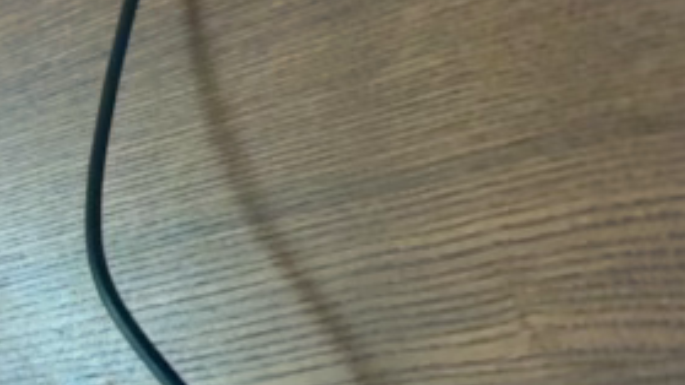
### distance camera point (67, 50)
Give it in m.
0.241

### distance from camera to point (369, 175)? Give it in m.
0.202

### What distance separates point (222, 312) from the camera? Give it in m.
0.206

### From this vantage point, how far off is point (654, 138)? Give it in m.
0.184

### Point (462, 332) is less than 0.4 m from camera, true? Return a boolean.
True

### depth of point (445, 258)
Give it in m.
0.192

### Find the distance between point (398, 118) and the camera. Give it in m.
0.203

